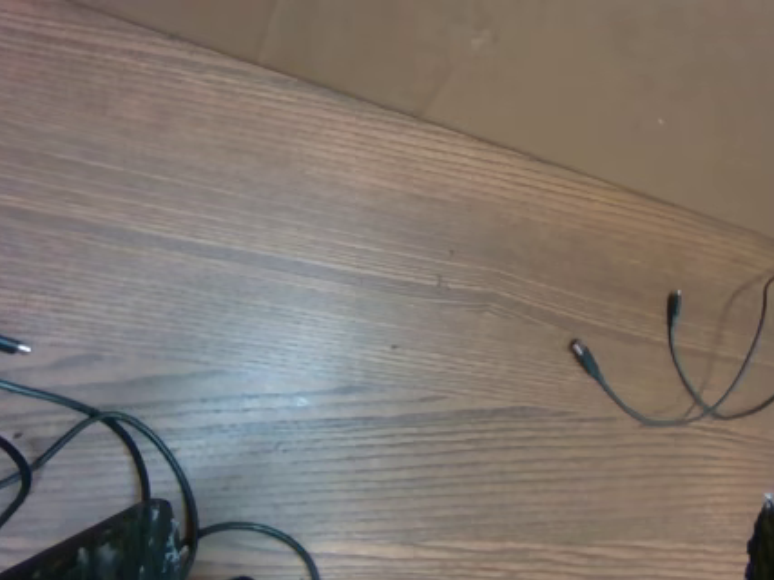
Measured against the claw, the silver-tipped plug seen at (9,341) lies left.
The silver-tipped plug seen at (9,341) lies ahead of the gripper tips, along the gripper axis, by 26.2 cm.
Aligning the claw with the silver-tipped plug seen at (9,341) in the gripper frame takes 29.9 cm to the left and 10.2 cm down.
